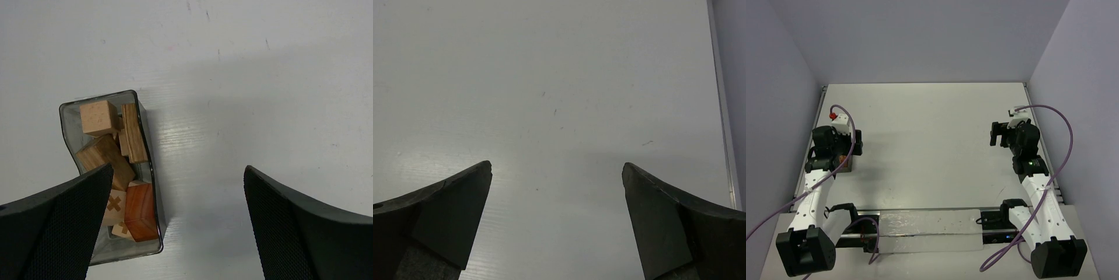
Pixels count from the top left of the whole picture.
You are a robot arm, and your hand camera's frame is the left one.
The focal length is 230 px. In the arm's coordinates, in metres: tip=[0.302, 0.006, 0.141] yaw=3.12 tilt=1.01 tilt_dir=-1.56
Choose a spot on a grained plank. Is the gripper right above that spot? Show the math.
Grained plank: at (134, 133)
Going straight down, the gripper lands at: (186, 169)
Error right in the image ≈ -0.048 m
Error up in the image ≈ 0.035 m
Image right, in the arm's axes = (cos(yaw), sin(yaw)) = (cos(3.12), sin(3.12)) = (-1.000, 0.022)
Image up, in the arm's axes = (-sin(yaw), cos(yaw)) = (-0.022, -1.000)
Move = error right × image right + error up × image up = -0.048 × (-1.000, 0.022) + 0.035 × (-0.022, -1.000) = (0.047, -0.036) m
Goal = tip + move = (0.302, 0.006) + (0.047, -0.036) = (0.349, -0.030) m
Length of the move = √(0.047² + (-0.036)²) = 0.059 m
Lined up (within 0.02 m)? 0.059 ≥ 0.02, so no
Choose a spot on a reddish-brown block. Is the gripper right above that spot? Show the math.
Reddish-brown block: at (141, 211)
Going straight down, the gripper lands at: (186, 169)
Error right in the image ≈ -0.041 m
Error up in the image ≈ -0.043 m
Image right, in the arm's axes = (cos(yaw), sin(yaw)) = (cos(3.12), sin(3.12)) = (-1.000, 0.022)
Image up, in the arm's axes = (-sin(yaw), cos(yaw)) = (-0.022, -1.000)
Move = error right × image right + error up × image up = -0.041 × (-1.000, 0.022) + (-0.043) × (-0.022, -1.000) = (0.042, 0.042) m
Goal = tip + move = (0.302, 0.006) + (0.042, 0.042) = (0.344, 0.048) m
Length of the move = √(0.042² + 0.042²) = 0.059 m
Lined up (within 0.02 m)? 0.059 ≥ 0.02, so no
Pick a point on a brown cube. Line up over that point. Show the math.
Brown cube: at (105, 157)
Going straight down, the gripper lands at: (186, 169)
Error right in the image ≈ -0.081 m
Error up in the image ≈ 0.011 m
Image right, in the arm's axes = (cos(yaw), sin(yaw)) = (cos(3.12), sin(3.12)) = (-1.000, 0.022)
Image up, in the arm's axes = (-sin(yaw), cos(yaw)) = (-0.022, -1.000)
Move = error right × image right + error up × image up = -0.081 × (-1.000, 0.022) + 0.011 × (-0.022, -1.000) = (0.081, -0.013) m
Goal = tip + move = (0.302, 0.006) + (0.081, -0.013) = (0.383, -0.007) m
Length of the move = √(0.081² + (-0.013)²) = 0.082 m
Lined up already (within 0.02 m)? 0.082 ≥ 0.02, so no
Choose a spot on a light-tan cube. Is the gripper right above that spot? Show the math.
Light-tan cube: at (98, 116)
Going straight down, the gripper lands at: (186, 169)
Error right in the image ≈ -0.086 m
Error up in the image ≈ 0.051 m
Image right, in the arm's axes = (cos(yaw), sin(yaw)) = (cos(3.12), sin(3.12)) = (-1.000, 0.022)
Image up, in the arm's axes = (-sin(yaw), cos(yaw)) = (-0.022, -1.000)
Move = error right × image right + error up × image up = -0.086 × (-1.000, 0.022) + 0.051 × (-0.022, -1.000) = (0.085, -0.053) m
Goal = tip + move = (0.302, 0.006) + (0.085, -0.053) = (0.387, -0.047) m
Length of the move = √(0.085² + (-0.053)²) = 0.100 m
Lined up (within 0.02 m)? 0.100 ≥ 0.02, so no
